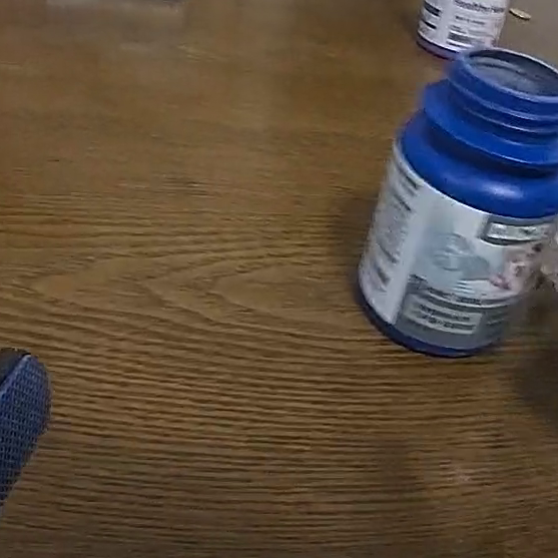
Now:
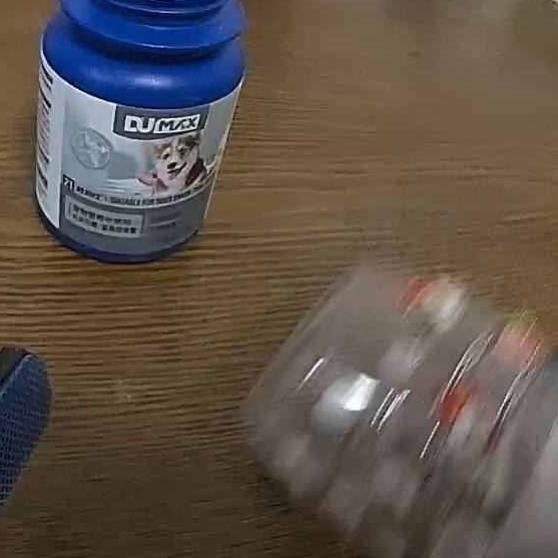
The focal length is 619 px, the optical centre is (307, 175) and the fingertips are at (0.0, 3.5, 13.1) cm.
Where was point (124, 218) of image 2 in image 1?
[465, 316]
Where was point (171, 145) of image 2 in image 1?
[524, 251]
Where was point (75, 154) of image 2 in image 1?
[432, 256]
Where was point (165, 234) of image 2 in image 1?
[492, 332]
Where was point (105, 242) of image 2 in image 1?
[439, 338]
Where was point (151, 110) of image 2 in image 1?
[514, 219]
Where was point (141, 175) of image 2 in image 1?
[492, 277]
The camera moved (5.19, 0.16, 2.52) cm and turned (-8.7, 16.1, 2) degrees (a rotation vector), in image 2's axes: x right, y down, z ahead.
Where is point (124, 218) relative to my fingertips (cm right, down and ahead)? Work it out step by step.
Match in image 1: (465, 316)
Lens distortion: too large to triangulate
Depth: about 18.3 cm
Right of the camera: about -5.6 cm
Down from the camera: about 1.3 cm
From the fingertips = (right, down, depth) - fingertips = (-5.6, 1.3, 18.3) - (0.0, 3.5, 13.1) = (-5.6, -2.2, 5.2) cm
Is that point where the fingertips would close? no
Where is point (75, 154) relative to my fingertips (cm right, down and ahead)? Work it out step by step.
Match in image 1: (432, 256)
Lens distortion: too large to triangulate
Depth: about 16.9 cm
Right of the camera: about -6.7 cm
Down from the camera: about -0.6 cm
From the fingertips = (right, down, depth) - fingertips = (-6.7, -0.6, 16.9) - (0.0, 3.5, 13.1) = (-6.7, -4.1, 3.8) cm
Is that point where the fingertips would close? no
